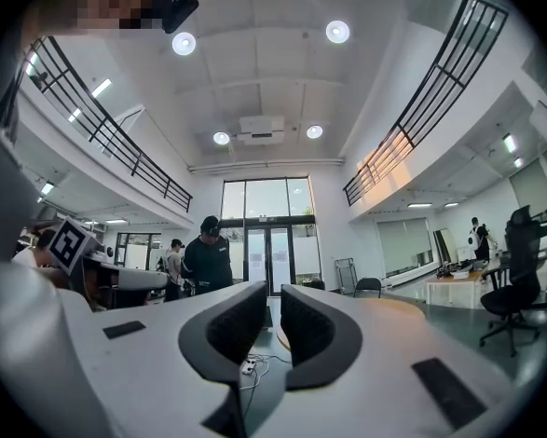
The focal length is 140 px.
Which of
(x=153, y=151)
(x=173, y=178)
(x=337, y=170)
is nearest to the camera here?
(x=153, y=151)

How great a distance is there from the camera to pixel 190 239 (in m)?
4.470

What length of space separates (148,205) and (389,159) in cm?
601.6

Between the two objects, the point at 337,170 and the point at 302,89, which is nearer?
the point at 302,89

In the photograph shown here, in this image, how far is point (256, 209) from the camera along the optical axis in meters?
5.054

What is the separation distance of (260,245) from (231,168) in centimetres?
302.6

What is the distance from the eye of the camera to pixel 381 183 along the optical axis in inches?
109.47

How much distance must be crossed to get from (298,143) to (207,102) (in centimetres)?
375.9

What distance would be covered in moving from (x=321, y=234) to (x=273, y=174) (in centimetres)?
283.7

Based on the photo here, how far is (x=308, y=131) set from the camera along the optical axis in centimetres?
381.3

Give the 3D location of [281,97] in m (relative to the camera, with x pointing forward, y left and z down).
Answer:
(3.597, -0.274, -3.845)

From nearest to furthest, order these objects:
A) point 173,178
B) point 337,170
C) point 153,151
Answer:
point 153,151 < point 173,178 < point 337,170

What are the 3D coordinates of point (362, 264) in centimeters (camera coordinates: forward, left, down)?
(410.8, -295.9, 151.0)

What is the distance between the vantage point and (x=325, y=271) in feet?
13.643

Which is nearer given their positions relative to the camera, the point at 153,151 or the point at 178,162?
the point at 153,151

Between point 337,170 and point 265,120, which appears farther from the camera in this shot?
point 337,170

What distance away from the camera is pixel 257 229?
4834 mm

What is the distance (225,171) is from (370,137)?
16.282 ft

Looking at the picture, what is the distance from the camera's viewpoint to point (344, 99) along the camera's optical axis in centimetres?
341.2

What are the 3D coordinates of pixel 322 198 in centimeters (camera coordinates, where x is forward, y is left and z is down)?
(484.6, -176.7, -71.3)

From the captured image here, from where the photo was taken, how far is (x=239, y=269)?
4.449 metres

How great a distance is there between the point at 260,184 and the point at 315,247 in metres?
3.120

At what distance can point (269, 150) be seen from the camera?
17.583ft
